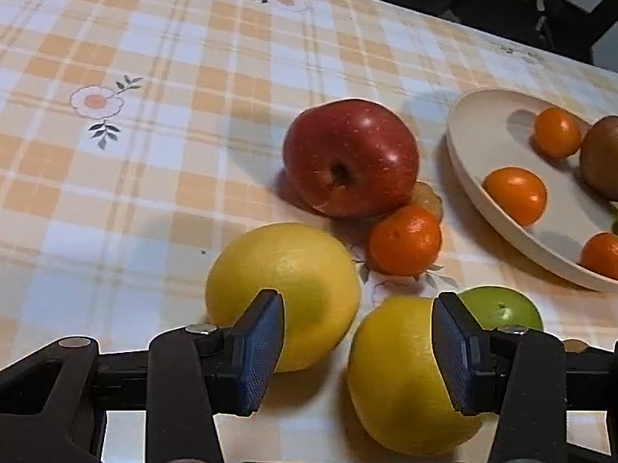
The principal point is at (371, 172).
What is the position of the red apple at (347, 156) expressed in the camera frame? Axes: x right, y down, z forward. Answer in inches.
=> (-0.1, -0.2, 10.6)
